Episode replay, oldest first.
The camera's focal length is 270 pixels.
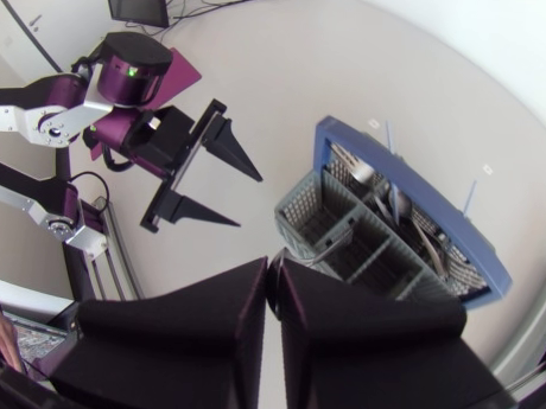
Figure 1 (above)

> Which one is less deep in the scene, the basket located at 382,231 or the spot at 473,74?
the basket located at 382,231
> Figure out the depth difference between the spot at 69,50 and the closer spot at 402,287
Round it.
about 56 inches
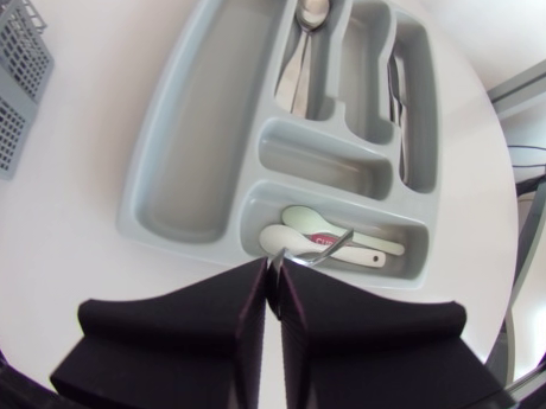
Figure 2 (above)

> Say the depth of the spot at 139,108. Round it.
about 9 inches
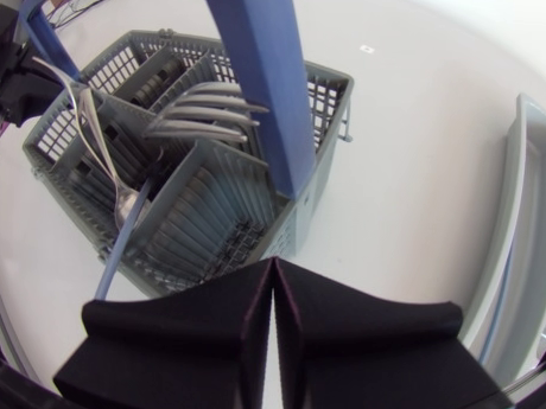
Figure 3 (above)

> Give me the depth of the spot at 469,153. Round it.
about 10 inches
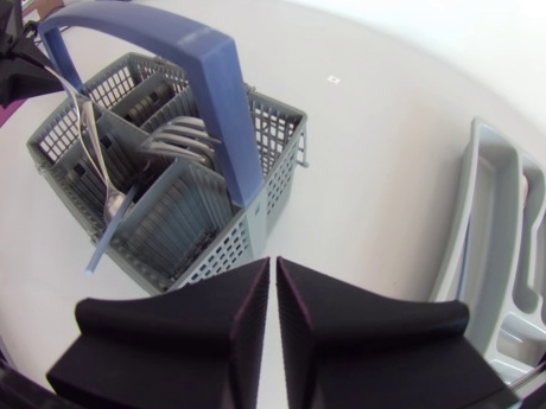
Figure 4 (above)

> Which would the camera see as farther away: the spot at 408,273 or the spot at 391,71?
the spot at 391,71
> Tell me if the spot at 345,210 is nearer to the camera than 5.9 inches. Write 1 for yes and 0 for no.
0
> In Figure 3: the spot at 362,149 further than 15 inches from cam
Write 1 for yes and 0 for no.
0
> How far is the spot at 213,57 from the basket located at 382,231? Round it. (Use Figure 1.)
about 24 inches
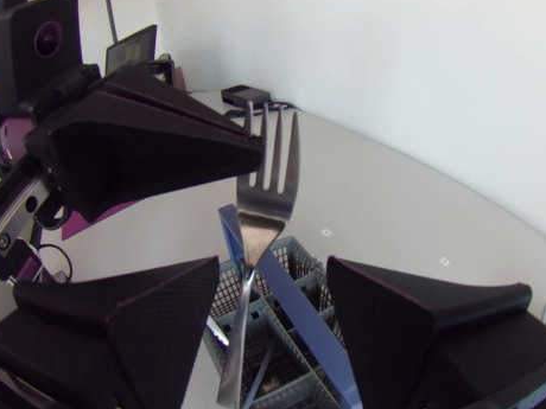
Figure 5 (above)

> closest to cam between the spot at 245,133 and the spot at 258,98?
the spot at 245,133
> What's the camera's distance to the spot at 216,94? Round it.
about 52 inches
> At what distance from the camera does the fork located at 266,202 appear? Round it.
about 4 inches
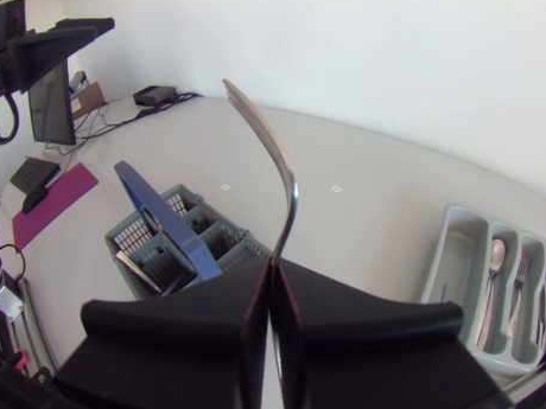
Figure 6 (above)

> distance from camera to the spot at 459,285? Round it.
about 13 inches
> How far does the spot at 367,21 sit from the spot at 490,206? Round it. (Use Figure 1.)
about 22 inches
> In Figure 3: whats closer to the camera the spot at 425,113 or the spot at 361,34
the spot at 425,113
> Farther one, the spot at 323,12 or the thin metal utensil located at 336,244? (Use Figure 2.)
the spot at 323,12
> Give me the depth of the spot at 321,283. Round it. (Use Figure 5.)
about 12 inches
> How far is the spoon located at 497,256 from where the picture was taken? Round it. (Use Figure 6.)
about 13 inches
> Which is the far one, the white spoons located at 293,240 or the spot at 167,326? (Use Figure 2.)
the white spoons located at 293,240
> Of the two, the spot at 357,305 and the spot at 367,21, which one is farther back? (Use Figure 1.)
the spot at 367,21
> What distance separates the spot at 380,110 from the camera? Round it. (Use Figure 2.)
about 10 inches
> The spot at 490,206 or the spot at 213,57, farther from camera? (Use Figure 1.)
the spot at 213,57
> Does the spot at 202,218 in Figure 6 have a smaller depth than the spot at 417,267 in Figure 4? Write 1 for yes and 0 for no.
0
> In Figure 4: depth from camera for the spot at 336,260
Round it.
about 10 inches
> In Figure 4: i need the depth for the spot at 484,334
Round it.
about 7 inches
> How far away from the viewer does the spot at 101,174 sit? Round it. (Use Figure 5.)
about 4 inches
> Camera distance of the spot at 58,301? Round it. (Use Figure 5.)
about 2 inches
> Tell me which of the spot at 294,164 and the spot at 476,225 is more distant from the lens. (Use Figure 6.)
the spot at 294,164
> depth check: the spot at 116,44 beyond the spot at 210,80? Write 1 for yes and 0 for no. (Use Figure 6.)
1
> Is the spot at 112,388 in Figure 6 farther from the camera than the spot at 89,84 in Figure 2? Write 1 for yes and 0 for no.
0
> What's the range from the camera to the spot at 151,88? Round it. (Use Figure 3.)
about 8 inches
